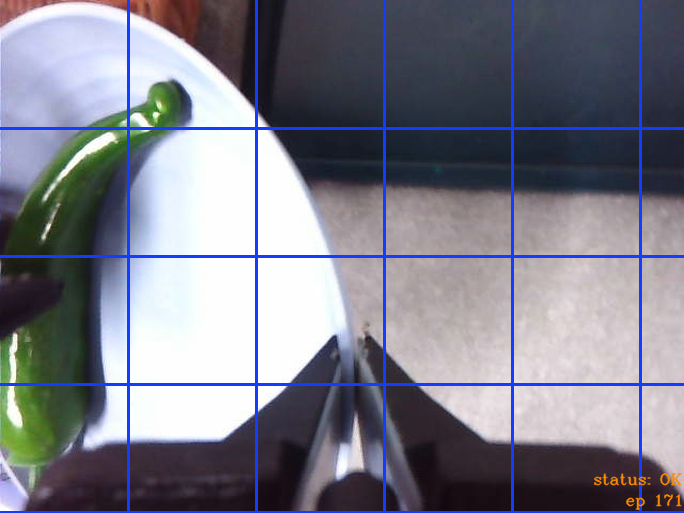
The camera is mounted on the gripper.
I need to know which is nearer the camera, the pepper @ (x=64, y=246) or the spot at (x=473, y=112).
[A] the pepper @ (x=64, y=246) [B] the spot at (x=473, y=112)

[A]

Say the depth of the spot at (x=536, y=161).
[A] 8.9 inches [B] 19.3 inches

[A]

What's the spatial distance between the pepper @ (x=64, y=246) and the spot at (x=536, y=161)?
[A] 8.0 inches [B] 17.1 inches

[A]

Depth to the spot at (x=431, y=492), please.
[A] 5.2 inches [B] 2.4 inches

[B]

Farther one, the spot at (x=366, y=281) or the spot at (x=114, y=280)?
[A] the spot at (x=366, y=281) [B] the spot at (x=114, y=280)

[A]

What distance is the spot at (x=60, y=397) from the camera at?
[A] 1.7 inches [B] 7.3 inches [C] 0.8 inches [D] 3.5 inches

[B]

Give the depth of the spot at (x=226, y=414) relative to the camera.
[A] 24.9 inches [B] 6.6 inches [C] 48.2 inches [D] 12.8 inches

[B]

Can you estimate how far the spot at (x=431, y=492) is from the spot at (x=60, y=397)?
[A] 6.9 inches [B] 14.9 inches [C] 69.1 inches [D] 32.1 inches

[A]

